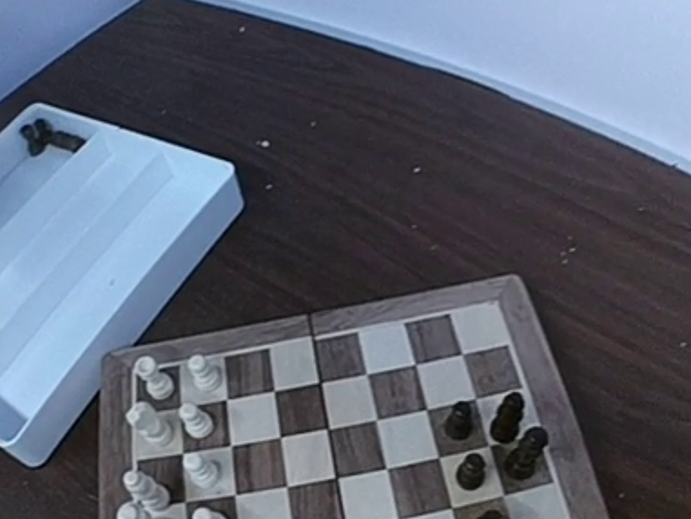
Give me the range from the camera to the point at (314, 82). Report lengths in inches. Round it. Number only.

23

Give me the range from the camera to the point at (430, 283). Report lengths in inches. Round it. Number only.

17

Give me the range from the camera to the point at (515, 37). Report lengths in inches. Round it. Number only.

21

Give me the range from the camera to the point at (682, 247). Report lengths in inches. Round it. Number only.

17

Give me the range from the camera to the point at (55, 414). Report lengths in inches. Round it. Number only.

14

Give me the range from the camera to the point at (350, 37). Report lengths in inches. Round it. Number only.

26

